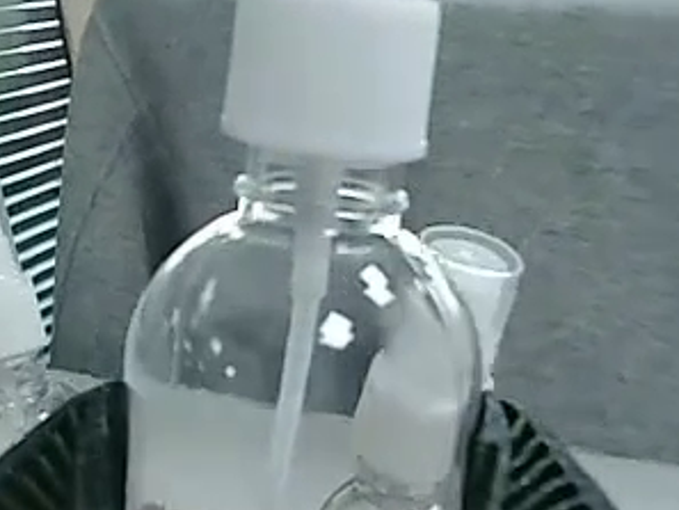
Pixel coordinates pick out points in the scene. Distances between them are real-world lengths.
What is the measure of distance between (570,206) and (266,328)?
10.53 inches

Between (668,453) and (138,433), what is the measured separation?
0.992 ft

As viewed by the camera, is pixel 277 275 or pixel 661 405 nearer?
pixel 277 275

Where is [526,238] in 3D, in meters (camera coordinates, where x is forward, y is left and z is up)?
(0.378, -0.068, 0.006)

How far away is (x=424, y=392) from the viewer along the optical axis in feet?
0.389

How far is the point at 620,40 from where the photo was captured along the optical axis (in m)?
0.346

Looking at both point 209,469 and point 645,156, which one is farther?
point 645,156

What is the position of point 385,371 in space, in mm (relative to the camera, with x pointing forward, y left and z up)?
(117, -5, -13)

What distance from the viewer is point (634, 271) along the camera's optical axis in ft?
1.198

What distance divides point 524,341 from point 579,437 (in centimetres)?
4.3

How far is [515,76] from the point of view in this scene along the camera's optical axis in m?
0.362

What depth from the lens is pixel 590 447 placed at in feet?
1.295

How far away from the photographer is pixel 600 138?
1.170 ft

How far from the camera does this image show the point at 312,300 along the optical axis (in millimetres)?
116

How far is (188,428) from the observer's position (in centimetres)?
11.9

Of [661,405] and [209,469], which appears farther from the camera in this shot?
[661,405]

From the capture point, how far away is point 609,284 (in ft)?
1.217

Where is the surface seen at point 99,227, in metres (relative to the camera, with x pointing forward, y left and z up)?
(0.506, 0.119, 0.014)

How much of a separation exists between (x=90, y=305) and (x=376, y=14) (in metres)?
0.428
